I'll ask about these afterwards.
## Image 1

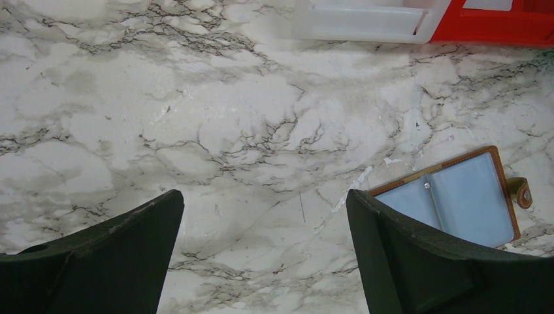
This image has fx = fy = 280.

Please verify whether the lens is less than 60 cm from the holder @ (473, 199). yes
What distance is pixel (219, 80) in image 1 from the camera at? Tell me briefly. Pixel (219, 80) in image 1 sits about 26.3 cm away.
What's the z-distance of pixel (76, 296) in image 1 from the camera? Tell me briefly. Depth: 6.9 cm.
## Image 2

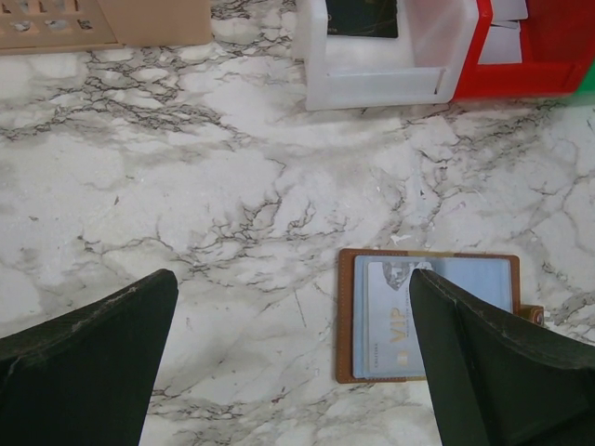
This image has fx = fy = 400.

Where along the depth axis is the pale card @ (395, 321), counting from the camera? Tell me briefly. The pale card @ (395, 321) sits about 31.1 cm away.
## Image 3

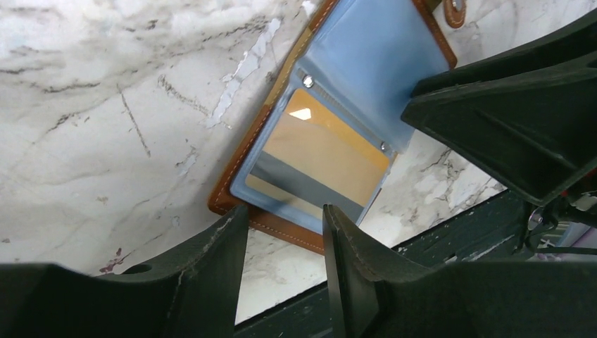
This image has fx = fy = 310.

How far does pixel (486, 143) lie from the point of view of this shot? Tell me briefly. It's roughly 15.5 cm from the lens.
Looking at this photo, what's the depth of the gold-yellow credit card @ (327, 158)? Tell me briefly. Maybe 16.8 cm.
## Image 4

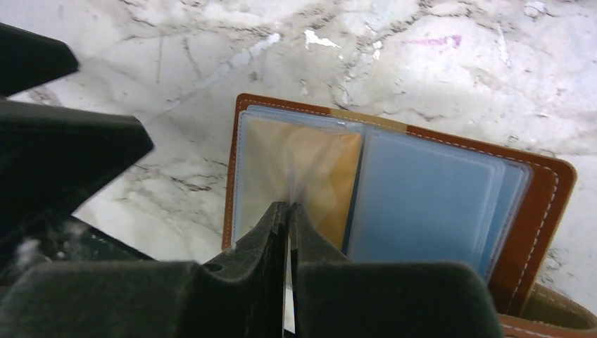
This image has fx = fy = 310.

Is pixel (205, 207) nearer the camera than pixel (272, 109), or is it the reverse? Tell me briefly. Pixel (272, 109) is nearer the lens.
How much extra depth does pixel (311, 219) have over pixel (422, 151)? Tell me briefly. Estimated 3.5 cm.
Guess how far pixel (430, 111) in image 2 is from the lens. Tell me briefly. That's 34.8 cm.
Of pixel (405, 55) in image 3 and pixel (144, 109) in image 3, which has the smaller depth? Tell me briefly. pixel (144, 109) in image 3
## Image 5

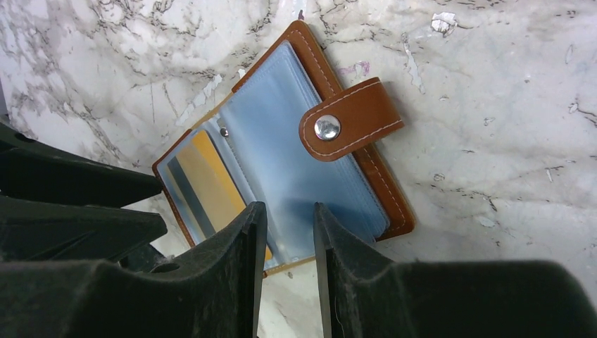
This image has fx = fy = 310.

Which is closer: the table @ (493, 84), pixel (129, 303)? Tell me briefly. Pixel (129, 303) is in front.
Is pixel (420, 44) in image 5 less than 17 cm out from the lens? yes
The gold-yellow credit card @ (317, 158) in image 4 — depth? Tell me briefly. The depth is 14.1 cm.
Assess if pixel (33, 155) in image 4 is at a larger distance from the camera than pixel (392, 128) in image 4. no
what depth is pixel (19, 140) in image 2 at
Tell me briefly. Roughly 29.2 cm.
